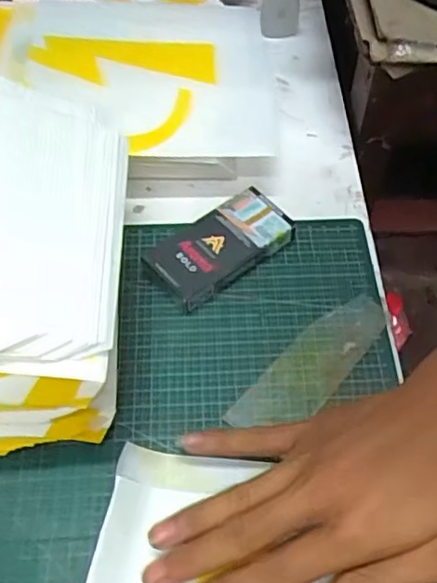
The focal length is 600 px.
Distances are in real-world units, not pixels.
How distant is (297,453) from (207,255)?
5.90 inches

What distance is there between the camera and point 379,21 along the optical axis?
406mm

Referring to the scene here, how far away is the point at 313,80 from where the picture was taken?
529mm

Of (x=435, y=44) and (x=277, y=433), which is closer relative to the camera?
(x=277, y=433)

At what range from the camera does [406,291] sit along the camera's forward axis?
1.188 meters

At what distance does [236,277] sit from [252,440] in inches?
4.86

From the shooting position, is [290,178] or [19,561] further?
[290,178]

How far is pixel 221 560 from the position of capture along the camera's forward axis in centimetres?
28.2

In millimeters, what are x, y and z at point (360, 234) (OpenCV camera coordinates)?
(100, -40, 420)

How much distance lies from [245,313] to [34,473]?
0.515 ft

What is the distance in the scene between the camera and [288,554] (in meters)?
0.271

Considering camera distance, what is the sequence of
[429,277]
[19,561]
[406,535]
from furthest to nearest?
[429,277] > [19,561] > [406,535]

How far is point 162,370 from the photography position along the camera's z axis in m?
0.365

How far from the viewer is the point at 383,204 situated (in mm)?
920

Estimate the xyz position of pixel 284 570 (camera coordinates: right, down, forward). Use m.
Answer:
(0.030, 0.129, 0.270)

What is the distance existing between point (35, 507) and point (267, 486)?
0.412 feet

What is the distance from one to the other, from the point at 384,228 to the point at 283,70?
1.537ft

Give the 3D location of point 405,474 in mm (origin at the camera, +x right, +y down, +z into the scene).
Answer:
(86, 84, 267)

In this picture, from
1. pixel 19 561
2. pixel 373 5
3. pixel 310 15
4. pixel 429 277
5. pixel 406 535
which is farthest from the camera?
pixel 429 277

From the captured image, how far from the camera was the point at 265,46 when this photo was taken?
21.51 inches

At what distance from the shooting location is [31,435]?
0.314 meters

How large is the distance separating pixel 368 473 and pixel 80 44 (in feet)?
1.250

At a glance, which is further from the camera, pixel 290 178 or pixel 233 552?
pixel 290 178
